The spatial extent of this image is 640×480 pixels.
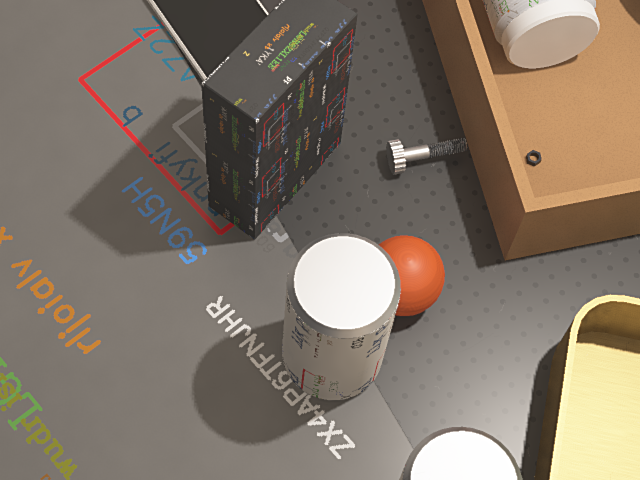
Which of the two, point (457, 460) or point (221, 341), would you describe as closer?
point (457, 460)

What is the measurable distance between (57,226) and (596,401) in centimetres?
37.9

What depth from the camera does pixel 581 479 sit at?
0.840 metres

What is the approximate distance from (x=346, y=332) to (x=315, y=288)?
32 mm

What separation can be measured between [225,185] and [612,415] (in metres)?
0.293

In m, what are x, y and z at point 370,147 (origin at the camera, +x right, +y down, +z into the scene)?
(0.036, -0.066, 0.937)

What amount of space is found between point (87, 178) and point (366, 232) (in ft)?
0.646

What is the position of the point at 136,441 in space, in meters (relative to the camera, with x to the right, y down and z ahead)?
(-0.117, 0.128, 0.840)

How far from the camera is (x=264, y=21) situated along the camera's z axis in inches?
30.88

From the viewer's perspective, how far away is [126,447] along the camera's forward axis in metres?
0.838

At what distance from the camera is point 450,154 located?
938mm

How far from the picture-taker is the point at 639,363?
875 mm

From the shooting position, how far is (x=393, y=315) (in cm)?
76.5

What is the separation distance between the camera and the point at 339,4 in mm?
792

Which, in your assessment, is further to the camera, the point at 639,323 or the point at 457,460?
the point at 639,323

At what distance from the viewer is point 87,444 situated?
32.96 inches

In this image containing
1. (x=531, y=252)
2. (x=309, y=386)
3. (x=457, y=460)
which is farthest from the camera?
(x=531, y=252)
